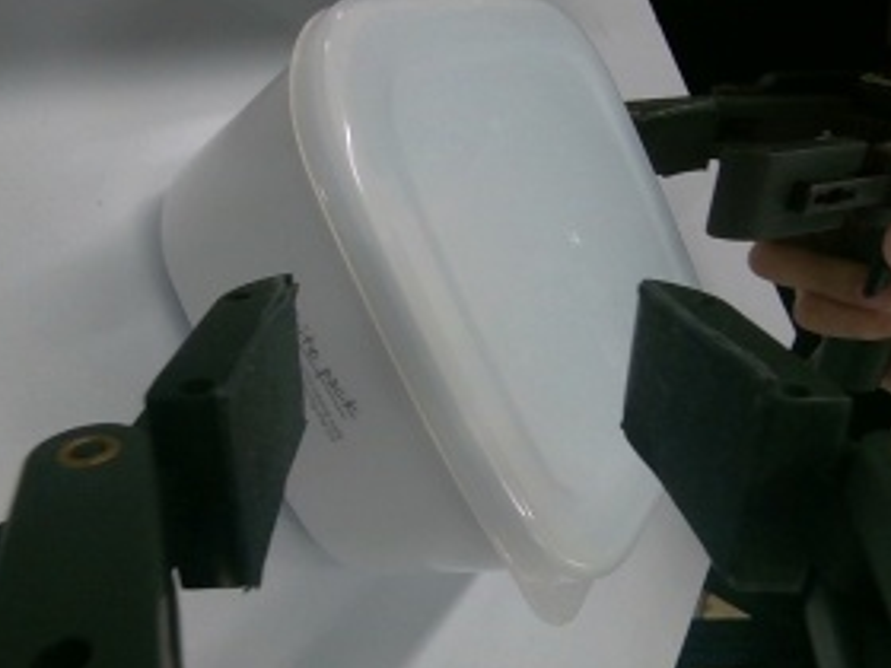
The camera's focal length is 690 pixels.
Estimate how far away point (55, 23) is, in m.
0.145
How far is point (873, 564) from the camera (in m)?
0.067
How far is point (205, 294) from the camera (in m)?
0.138
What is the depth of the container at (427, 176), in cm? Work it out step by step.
Real size ~ 10.3 cm
Opposite edges: (307, 26), (603, 575)
Size in the image = sqrt((603 - 307)**2 + (575 - 26)**2) = 624 px
Distance = focal length * real size / size in the image = 690 * 10.3 / 624 = 11.4 cm
